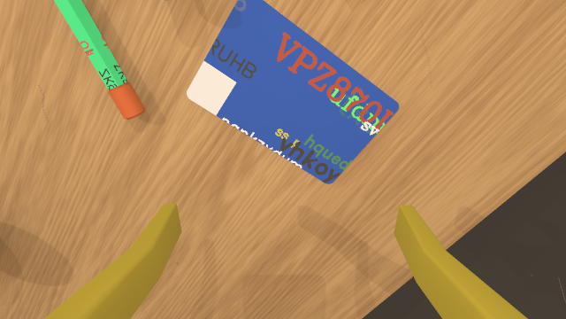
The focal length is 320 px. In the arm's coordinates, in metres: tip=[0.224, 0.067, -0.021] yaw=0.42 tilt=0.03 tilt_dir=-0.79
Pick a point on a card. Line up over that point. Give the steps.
Card: at (289, 91)
Spot straight below the gripper: (286, 157)
Offset right in the image ≈ 0.001 m
Offset up in the image ≈ 0.034 m
Image right, in the arm's axes = (cos(yaw), sin(yaw)) = (cos(0.42), sin(0.42)) = (0.913, 0.408)
Image up, in the arm's axes = (-sin(yaw), cos(yaw)) = (-0.408, 0.913)
Move = offset right * image right + offset up * image up = 0.001 * (0.913, 0.408) + 0.034 * (-0.408, 0.913) = (-0.013, 0.031) m
New position = tip + move = (0.224, 0.067) + (-0.013, 0.031) = (0.211, 0.098) m
Distance to move = sqrt((-0.013)^2 + 0.031^2) = 0.034 m
Already lined up (within 0.02 m)? 0.034 >= 0.02, so no
